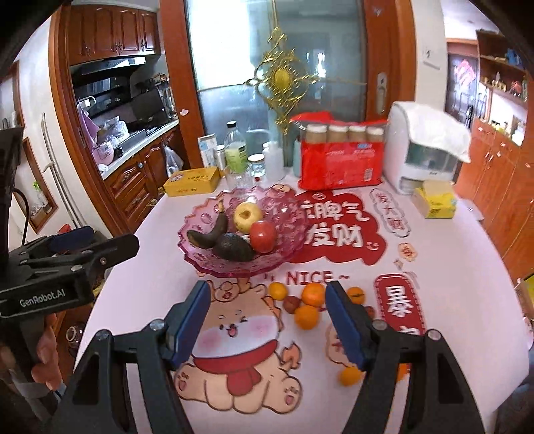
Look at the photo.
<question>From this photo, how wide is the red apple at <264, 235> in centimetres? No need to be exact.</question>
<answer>5 cm</answer>
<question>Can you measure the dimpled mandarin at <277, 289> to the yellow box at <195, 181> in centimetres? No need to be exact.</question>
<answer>46 cm</answer>
